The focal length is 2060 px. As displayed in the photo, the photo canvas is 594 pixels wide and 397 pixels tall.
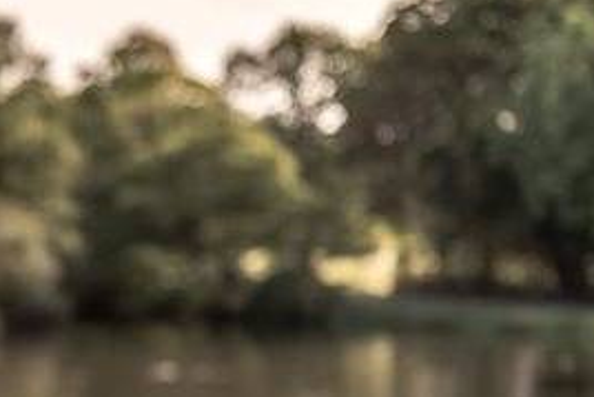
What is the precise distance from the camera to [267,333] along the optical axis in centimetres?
4450

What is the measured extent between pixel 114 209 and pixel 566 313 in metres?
12.9

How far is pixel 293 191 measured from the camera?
5006cm

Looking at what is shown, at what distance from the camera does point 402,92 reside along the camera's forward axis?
52.1 m

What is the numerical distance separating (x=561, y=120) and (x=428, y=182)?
6529 mm

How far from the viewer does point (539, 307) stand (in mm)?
46530

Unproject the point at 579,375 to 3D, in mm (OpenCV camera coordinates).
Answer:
(4338, 2722, 31559)

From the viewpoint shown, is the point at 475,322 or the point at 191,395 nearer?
the point at 191,395

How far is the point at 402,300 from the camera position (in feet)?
162

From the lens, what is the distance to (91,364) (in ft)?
113

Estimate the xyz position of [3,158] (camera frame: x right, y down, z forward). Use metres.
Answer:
(-6.87, -0.93, 48.55)

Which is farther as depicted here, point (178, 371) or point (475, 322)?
point (475, 322)

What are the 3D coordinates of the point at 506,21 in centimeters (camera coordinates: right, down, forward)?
(506, -428, 4988)

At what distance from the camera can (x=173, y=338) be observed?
42.6 metres

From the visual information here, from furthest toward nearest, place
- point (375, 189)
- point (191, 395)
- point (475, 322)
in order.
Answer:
point (375, 189) > point (475, 322) > point (191, 395)

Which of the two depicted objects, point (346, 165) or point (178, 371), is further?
point (346, 165)

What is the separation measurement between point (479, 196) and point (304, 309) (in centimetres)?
497

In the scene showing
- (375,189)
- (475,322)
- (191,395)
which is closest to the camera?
(191,395)

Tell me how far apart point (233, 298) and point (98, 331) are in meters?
4.91

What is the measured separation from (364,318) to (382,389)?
18519mm

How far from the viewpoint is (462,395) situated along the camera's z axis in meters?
28.4

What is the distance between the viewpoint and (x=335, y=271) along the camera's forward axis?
58.1m

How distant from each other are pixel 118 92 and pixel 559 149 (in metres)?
18.2
